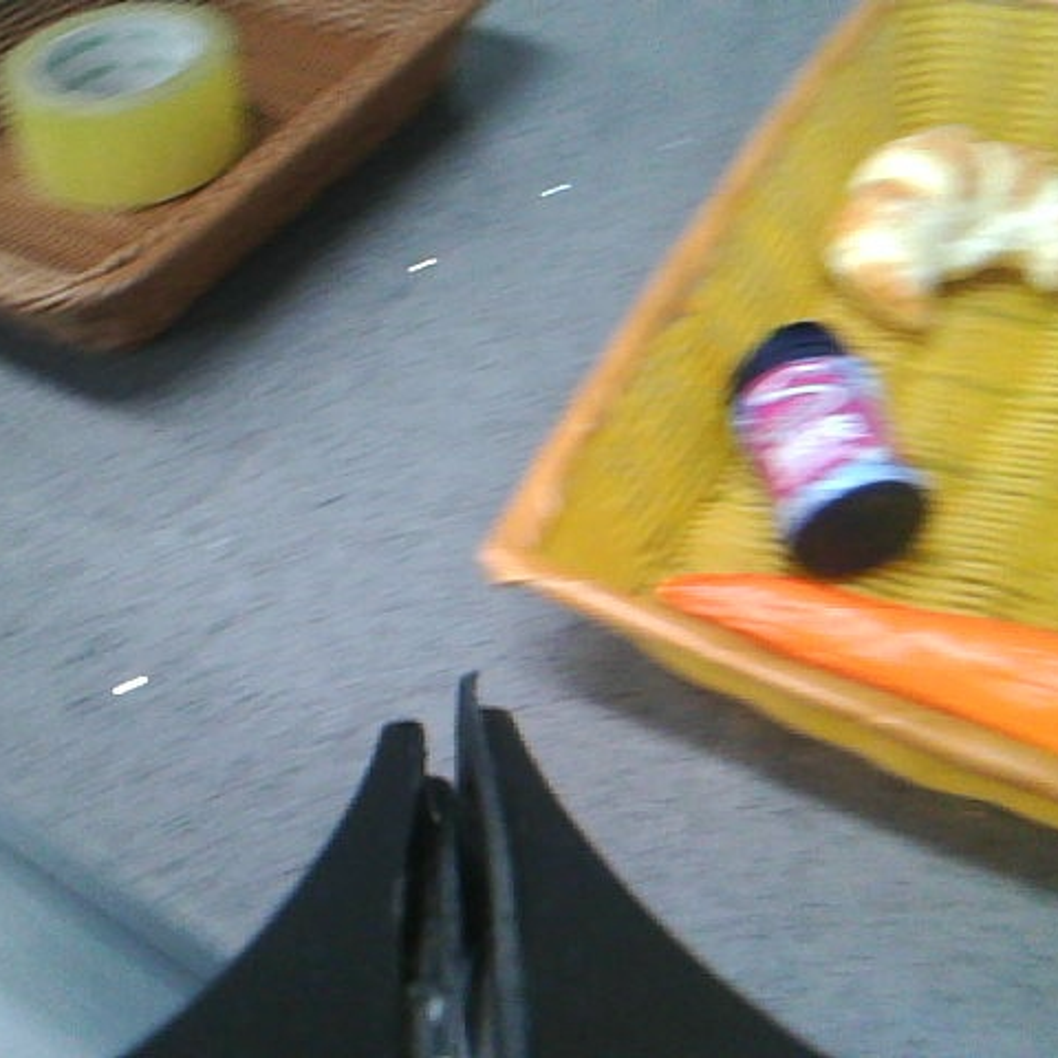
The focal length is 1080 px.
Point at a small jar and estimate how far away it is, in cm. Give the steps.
Location: (805, 402)
Opposite edges: (774, 333), (876, 563)
Apparent size = √((876 − 774)² + (563 − 333)²) = 252 px
Real size ≈ 8.6 cm
Distance from the camera = focal length × real size / apparent size = 1080 × 8.6 / 252 = 36.9 cm
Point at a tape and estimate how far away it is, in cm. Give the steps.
Location: (124, 98)
Opposite edges: (12, 134), (239, 77)
Apparent size = √((239 − 12)² + (134 − 77)²) = 234 px
Real size ≈ 11.2 cm
Distance from the camera = focal length × real size / apparent size = 1080 × 11.2 / 234 = 51.7 cm
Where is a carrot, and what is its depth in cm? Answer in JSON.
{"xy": [1050, 688], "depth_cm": 29.4}
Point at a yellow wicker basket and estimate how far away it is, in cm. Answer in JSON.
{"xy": [1017, 402], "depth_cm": 41.9}
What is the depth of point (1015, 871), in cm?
30.9
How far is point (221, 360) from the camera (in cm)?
47.8
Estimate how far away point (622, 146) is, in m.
0.573
